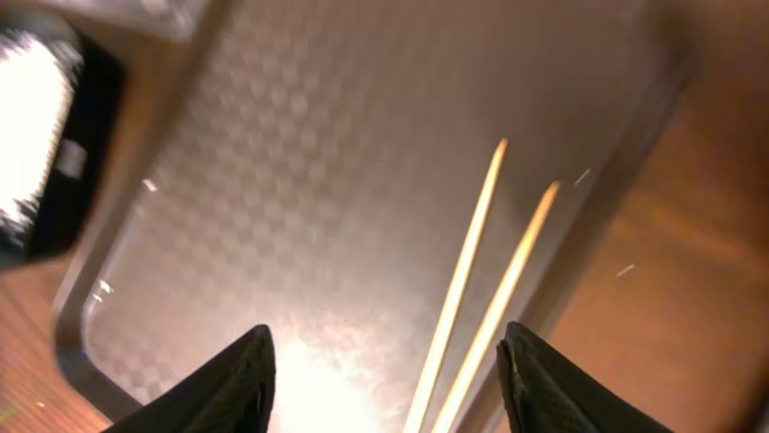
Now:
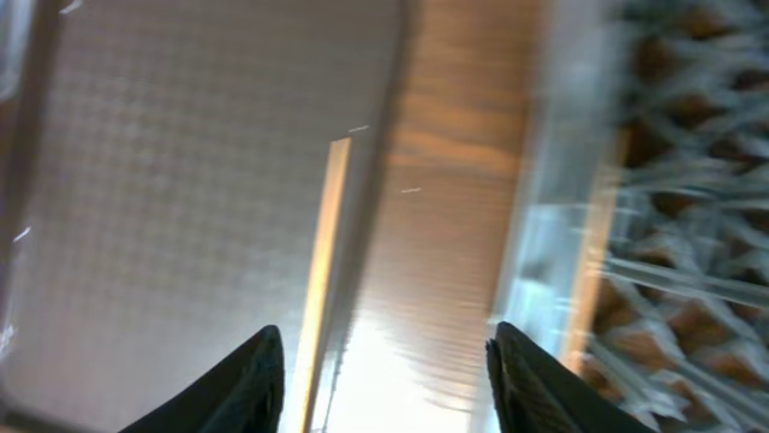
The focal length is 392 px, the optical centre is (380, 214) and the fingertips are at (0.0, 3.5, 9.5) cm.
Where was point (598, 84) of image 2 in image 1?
out of view
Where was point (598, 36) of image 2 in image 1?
out of view
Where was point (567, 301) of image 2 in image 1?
out of view
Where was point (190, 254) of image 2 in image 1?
[328, 265]
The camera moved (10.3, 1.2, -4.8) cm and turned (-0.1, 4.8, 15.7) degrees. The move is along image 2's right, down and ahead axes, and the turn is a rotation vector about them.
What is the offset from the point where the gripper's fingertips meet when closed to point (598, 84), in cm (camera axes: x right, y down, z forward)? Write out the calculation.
In image 1: out of view, so can't triangulate
Depth ≈ 24.9 cm
Right of the camera ≈ 14.0 cm
Down from the camera ≈ -8.3 cm
From the fingertips = (right, down, depth) - fingertips = (14.0, -8.3, 24.9) - (0.0, 3.5, 9.5) = (14.0, -11.8, 15.4) cm
Would closing now pinch that exact spot? no
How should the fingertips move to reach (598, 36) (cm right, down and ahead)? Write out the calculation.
In image 1: out of view, so can't triangulate
Depth ≈ 25.1 cm
Right of the camera ≈ 14.2 cm
Down from the camera ≈ -11.5 cm
From the fingertips = (right, down, depth) - fingertips = (14.2, -11.5, 25.1) - (0.0, 3.5, 9.5) = (14.2, -15.0, 15.6) cm
Would closing now pinch that exact spot? no
